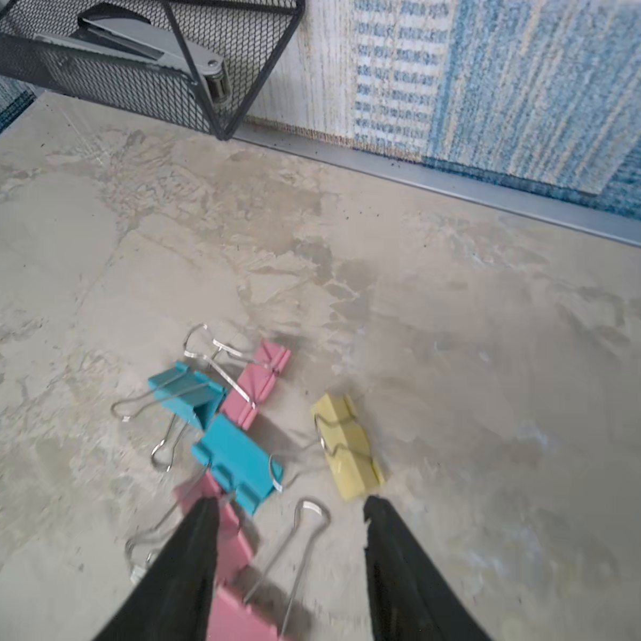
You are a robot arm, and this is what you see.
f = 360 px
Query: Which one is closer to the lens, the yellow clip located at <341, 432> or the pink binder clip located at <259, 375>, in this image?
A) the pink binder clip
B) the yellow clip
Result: B
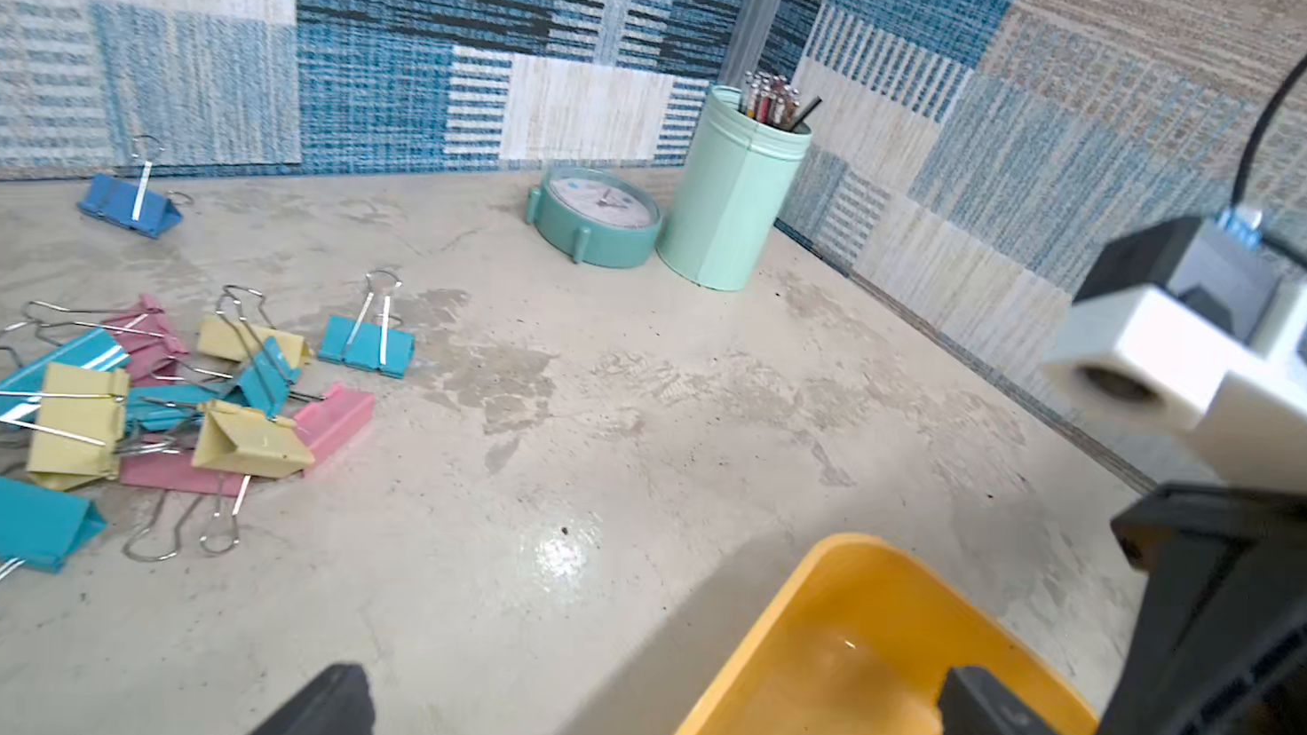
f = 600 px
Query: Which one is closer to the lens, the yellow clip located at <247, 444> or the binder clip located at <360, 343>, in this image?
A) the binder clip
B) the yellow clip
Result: B
